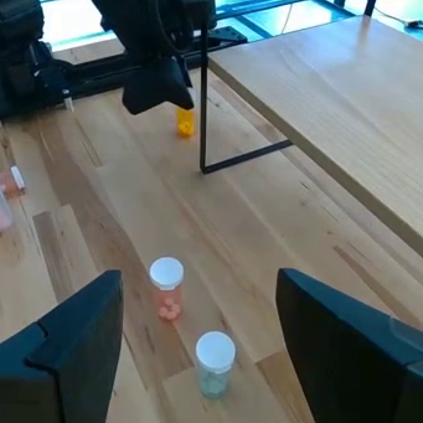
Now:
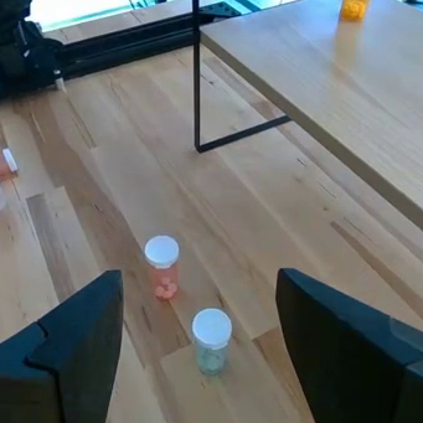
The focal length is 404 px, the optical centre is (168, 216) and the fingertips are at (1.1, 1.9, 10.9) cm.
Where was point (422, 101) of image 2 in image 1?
out of view
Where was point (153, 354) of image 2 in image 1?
[155, 375]
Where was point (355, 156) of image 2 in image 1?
[355, 182]
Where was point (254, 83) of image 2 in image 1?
[260, 109]
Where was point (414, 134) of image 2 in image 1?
[416, 163]
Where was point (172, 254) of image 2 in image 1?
[177, 276]
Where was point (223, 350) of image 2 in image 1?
[226, 374]
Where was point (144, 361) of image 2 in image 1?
[146, 383]
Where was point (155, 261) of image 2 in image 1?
[160, 282]
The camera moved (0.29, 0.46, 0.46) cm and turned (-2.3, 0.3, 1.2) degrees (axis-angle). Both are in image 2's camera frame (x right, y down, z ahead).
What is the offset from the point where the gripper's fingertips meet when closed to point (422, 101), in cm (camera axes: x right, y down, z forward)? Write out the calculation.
Same point in image 1: out of view, so can't triangulate
Depth by eye ~ 27.9 cm
Right of the camera ~ 17.7 cm
Down from the camera ~ -8.1 cm
Offset = (right, down, depth) - fingertips = (17.7, -8.1, 27.9) - (1.1, 1.9, 10.9) = (16.6, -10.0, 17.0) cm
Would closing now pinch that exact spot? no
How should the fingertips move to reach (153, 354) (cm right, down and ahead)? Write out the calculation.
Same point in image 1: (155, 375)
Lens distortion: small
Corrected for the turn = (155, 375) rotated by (2.3, -0.3, -1.2) degrees = (156, 357)
Parallax in x = 156 - 153 = 3 px, too small to triangulate
Depth by eye ~ 32.1 cm
Right of the camera = (x - centre x) * depth / focal length = (153 - 168) * 32.1 / 404 = -1.2 cm
Down from the camera = (y - centre y) * depth / focal length = (354 - 216) * 32.1 / 404 = 11.0 cm
Offset = (right, down, depth) - fingertips = (-1.2, 11.0, 32.1) - (1.1, 1.9, 10.9) = (-2.3, 9.1, 21.2) cm
Would closing now pinch that exact spot? no
